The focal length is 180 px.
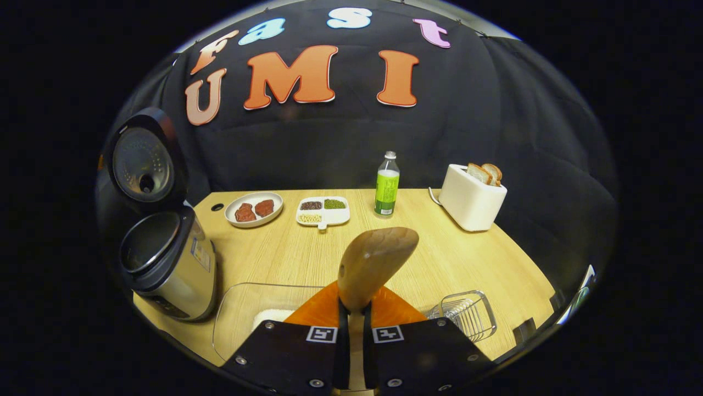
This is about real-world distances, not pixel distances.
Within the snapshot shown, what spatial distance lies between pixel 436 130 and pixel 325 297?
76.3cm

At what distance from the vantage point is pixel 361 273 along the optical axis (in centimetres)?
8.0

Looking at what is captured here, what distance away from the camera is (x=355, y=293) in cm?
8.7

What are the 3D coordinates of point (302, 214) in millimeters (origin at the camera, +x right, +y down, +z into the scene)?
(-154, 42, 517)

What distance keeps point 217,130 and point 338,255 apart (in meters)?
0.774

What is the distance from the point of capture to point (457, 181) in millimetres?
487

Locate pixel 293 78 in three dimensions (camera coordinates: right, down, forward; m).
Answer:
(-0.223, -0.518, 0.467)

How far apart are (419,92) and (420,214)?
0.540 metres

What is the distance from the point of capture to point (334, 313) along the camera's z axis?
3.41 inches

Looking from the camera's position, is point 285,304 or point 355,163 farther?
point 355,163

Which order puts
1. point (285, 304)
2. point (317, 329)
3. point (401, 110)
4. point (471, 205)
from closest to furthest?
1. point (317, 329)
2. point (285, 304)
3. point (471, 205)
4. point (401, 110)

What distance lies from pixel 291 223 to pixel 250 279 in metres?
0.235

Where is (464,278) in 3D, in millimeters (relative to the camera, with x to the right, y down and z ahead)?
(242, 186, 291)

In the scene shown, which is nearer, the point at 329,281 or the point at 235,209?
the point at 329,281

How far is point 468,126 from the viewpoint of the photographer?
0.605 m

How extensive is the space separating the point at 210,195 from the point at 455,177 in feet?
3.533

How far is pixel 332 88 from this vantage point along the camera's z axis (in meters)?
0.517

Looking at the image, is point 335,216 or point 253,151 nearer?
point 335,216

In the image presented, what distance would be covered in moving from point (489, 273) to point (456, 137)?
2.092 ft

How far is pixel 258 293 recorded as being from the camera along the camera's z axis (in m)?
0.260

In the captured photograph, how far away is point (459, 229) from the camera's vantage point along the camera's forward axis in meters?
0.459

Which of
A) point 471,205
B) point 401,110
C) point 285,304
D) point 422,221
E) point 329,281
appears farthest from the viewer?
point 401,110

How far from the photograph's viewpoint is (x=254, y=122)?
21.96 inches
